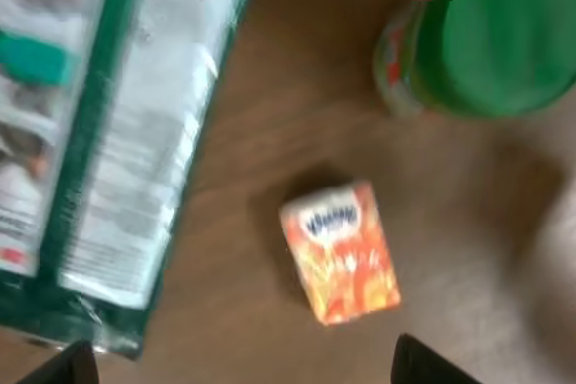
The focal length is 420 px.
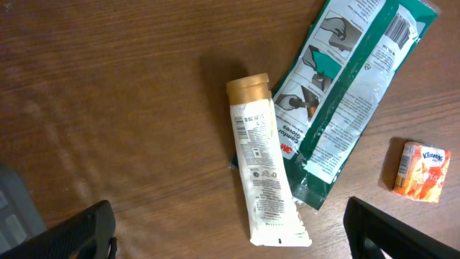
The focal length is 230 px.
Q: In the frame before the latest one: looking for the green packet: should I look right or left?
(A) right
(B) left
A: B
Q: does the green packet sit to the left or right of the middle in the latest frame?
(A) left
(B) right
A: B
